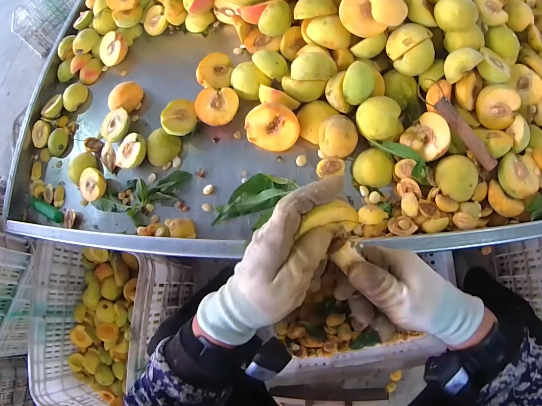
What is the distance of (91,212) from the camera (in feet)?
1.557

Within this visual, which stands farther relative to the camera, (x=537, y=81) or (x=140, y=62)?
(x=140, y=62)

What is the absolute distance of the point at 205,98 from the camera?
1.448 feet

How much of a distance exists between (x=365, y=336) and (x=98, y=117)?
2.218 feet

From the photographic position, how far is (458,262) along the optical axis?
0.665m

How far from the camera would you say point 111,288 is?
733mm

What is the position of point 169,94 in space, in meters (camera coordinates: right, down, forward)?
(-0.182, -0.186, 0.509)

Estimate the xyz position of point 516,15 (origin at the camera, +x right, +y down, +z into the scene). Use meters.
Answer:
(0.416, -0.313, 0.338)

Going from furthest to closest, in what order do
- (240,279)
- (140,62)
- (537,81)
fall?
(140,62) > (537,81) > (240,279)

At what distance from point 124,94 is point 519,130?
62.3cm

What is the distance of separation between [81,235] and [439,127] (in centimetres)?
54.1

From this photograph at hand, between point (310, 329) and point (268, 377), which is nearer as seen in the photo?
point (268, 377)

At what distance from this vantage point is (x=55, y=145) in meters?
0.506

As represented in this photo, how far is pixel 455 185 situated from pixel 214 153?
1.112 ft

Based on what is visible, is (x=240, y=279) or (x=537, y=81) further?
(x=537, y=81)

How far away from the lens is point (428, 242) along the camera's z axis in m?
0.329

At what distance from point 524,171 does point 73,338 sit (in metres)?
1.087

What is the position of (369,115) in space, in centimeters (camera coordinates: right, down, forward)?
(12.3, -10.9, 36.8)

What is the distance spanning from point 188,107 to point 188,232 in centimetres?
18.4

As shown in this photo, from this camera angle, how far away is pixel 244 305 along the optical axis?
242 mm

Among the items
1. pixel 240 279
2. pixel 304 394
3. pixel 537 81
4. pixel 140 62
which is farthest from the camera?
pixel 304 394

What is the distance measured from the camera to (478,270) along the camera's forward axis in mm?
530

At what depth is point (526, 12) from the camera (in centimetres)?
32.9
